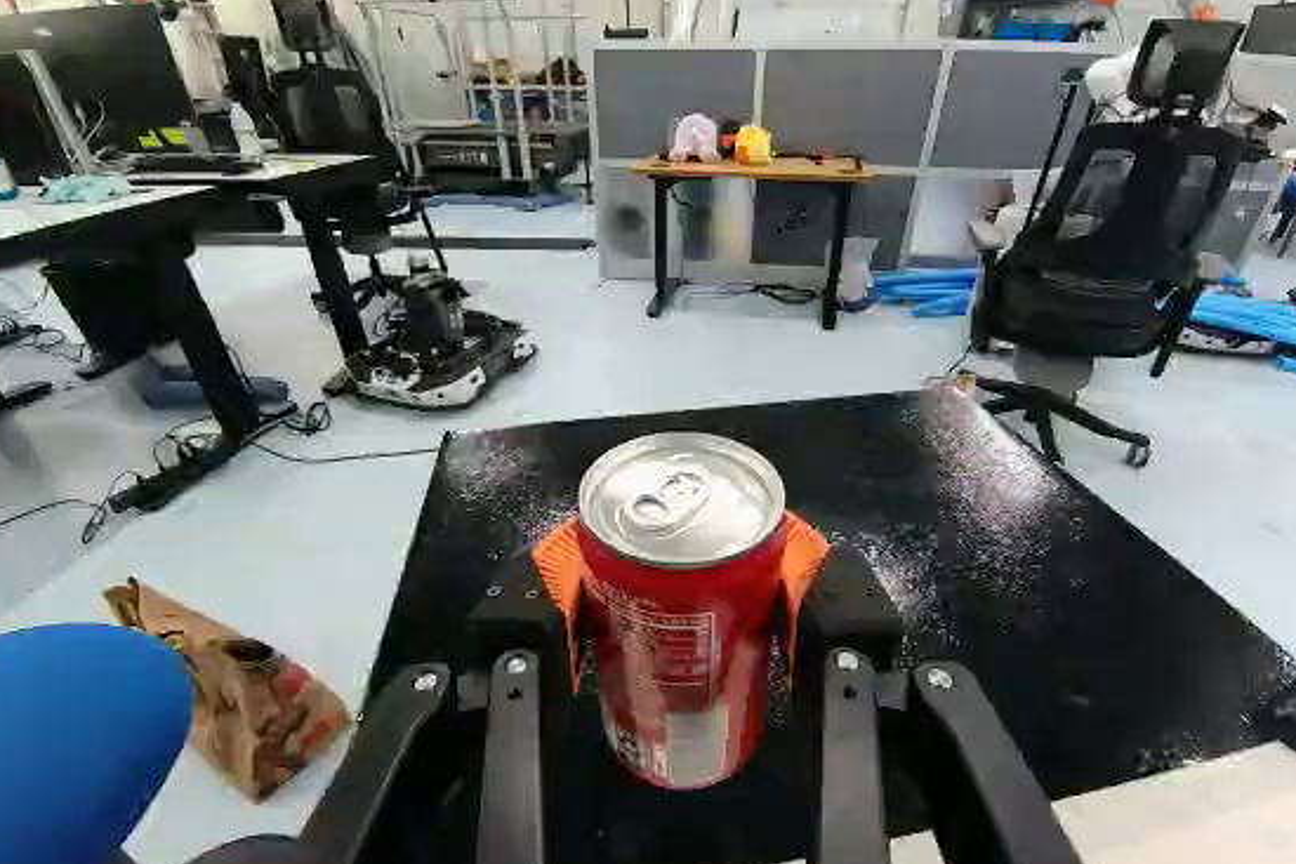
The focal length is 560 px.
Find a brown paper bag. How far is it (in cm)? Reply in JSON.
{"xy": [234, 705], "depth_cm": 90.0}
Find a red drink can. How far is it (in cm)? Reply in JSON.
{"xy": [686, 625], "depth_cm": 13.9}
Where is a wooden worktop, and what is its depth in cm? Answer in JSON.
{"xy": [835, 170], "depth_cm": 239.1}
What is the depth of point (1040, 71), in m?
2.499
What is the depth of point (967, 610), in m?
0.313
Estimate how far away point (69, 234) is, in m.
1.064
